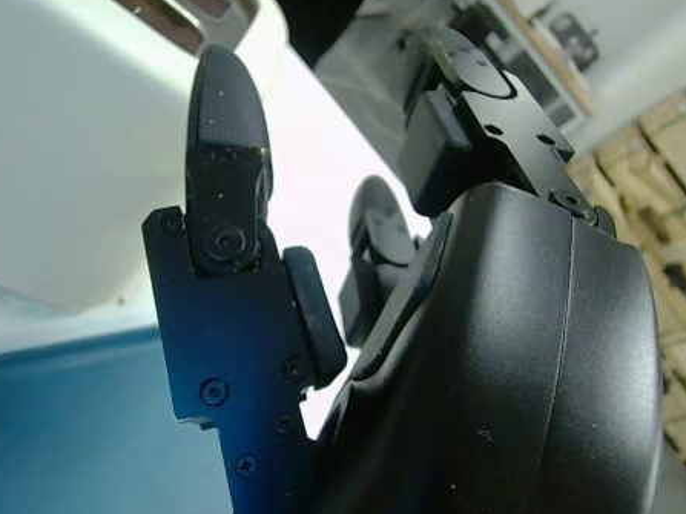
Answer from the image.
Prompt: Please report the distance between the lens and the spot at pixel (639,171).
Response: about 2489mm

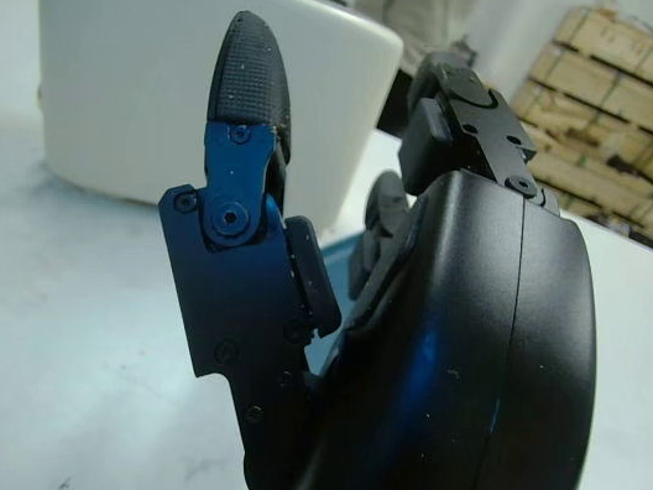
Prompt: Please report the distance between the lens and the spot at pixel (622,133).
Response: about 2325mm

